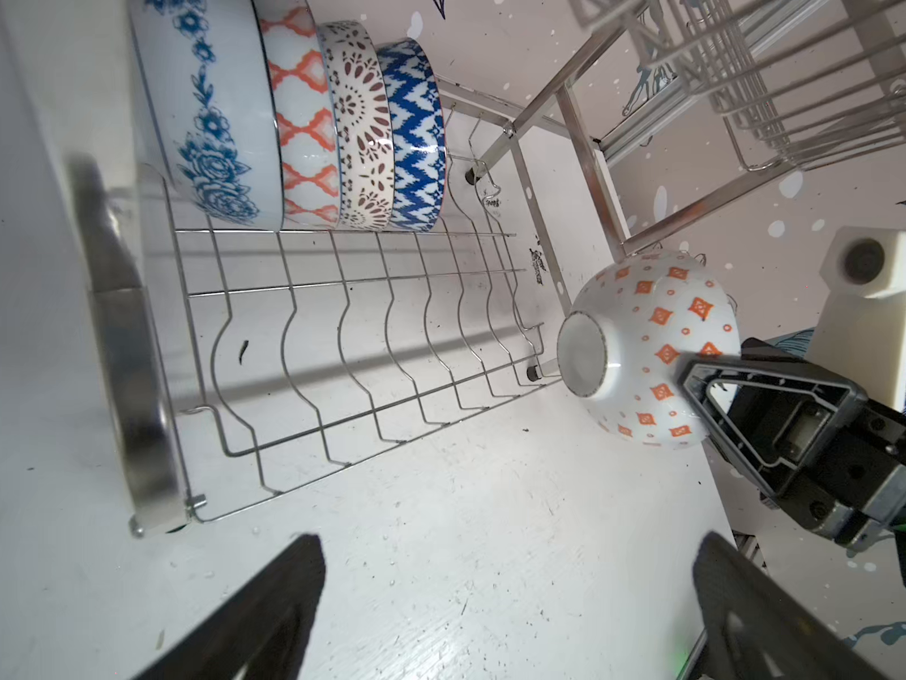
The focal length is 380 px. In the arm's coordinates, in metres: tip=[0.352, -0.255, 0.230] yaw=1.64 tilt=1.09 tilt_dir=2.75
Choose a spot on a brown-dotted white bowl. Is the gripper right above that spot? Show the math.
Brown-dotted white bowl: at (359, 135)
Where the gripper would land: (284, 541)
Error right in the picture ~ -0.037 m (measured in the arm's xy plane; from this camera angle, the point appears right of the landing spot)
Error up in the picture ~ 0.180 m
Picture right, in the arm's axes = (cos(yaw), sin(yaw)) = (cos(1.64), sin(1.64)) = (-0.069, 0.998)
Picture up, in the arm's axes = (-sin(yaw), cos(yaw)) = (-0.998, -0.069)
Move = error right * picture right + error up * picture up = -0.037 * (-0.069, 0.998) + 0.180 * (-0.998, -0.069) = (-0.177, -0.049) m
Goal = tip + move = (0.352, -0.255) + (-0.177, -0.049) = (0.175, -0.304) m
Length of the move = sqrt((-0.177)**2 + (-0.049)**2) = 0.184 m
Lined up (within 0.02 m)? 0.184 >= 0.02, so no
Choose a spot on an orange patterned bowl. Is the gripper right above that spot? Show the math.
Orange patterned bowl: at (629, 329)
Where the gripper would land: (284, 541)
Error right in the picture ~ 0.096 m
Error up in the picture ~ 0.092 m
Picture right, in the arm's axes = (cos(yaw), sin(yaw)) = (cos(1.64), sin(1.64)) = (-0.069, 0.998)
Picture up, in the arm's axes = (-sin(yaw), cos(yaw)) = (-0.998, -0.069)
Move = error right * picture right + error up * picture up = 0.096 * (-0.069, 0.998) + 0.092 * (-0.998, -0.069) = (-0.098, 0.089) m
Goal = tip + move = (0.352, -0.255) + (-0.098, 0.089) = (0.254, -0.166) m
Length of the move = sqrt((-0.098)**2 + 0.089**2) = 0.132 m
Lined up (within 0.02 m)? 0.132 >= 0.02, so no
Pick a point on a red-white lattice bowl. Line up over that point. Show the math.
Red-white lattice bowl: at (301, 129)
Where the gripper would land: (284, 541)
Error right in the picture ~ -0.061 m (measured in the arm's xy plane; from this camera angle, the point appears right of the landing spot)
Error up in the picture ~ 0.164 m
Picture right, in the arm's axes = (cos(yaw), sin(yaw)) = (cos(1.64), sin(1.64)) = (-0.069, 0.998)
Picture up, in the arm's axes = (-sin(yaw), cos(yaw)) = (-0.998, -0.069)
Move = error right * picture right + error up * picture up = -0.061 * (-0.069, 0.998) + 0.164 * (-0.998, -0.069) = (-0.159, -0.072) m
Goal = tip + move = (0.352, -0.255) + (-0.159, -0.072) = (0.193, -0.327) m
Length of the move = sqrt((-0.159)**2 + (-0.072)**2) = 0.175 m
Lined up before moving (within 0.02 m)? 0.175 >= 0.02, so no
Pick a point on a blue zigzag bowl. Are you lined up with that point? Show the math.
Blue zigzag bowl: at (419, 135)
Where the gripper would land: (284, 541)
Error right in the picture ~ -0.006 m (measured in the arm's xy plane; from this camera angle, the point appears right of the landing spot)
Error up in the picture ~ 0.199 m
Picture right, in the arm's axes = (cos(yaw), sin(yaw)) = (cos(1.64), sin(1.64)) = (-0.069, 0.998)
Picture up, in the arm's axes = (-sin(yaw), cos(yaw)) = (-0.998, -0.069)
Move = error right * picture right + error up * picture up = -0.006 * (-0.069, 0.998) + 0.199 * (-0.998, -0.069) = (-0.198, -0.020) m
Goal = tip + move = (0.352, -0.255) + (-0.198, -0.020) = (0.154, -0.275) m
Length of the move = sqrt((-0.198)**2 + (-0.020)**2) = 0.199 m
Lined up (within 0.02 m)? 0.199 >= 0.02, so no
